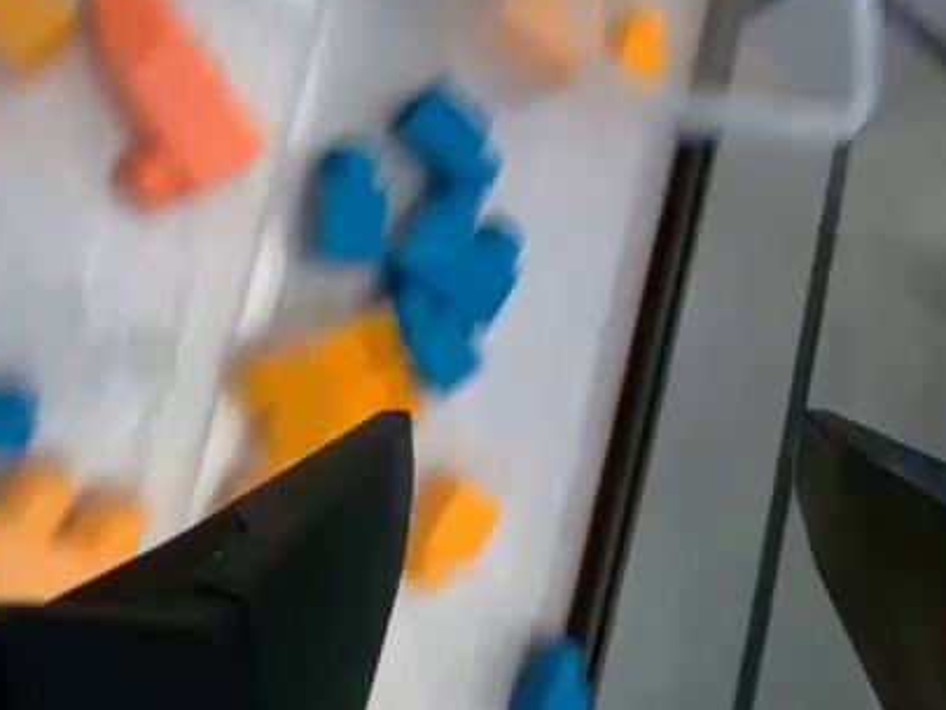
Which side is the blue block at (547,699) on compared to the orange block at (199,141) in the image, right or left? Right.
Which vertical direction in the frame gets the blue block at (547,699) over to the orange block at (199,141)? Up.
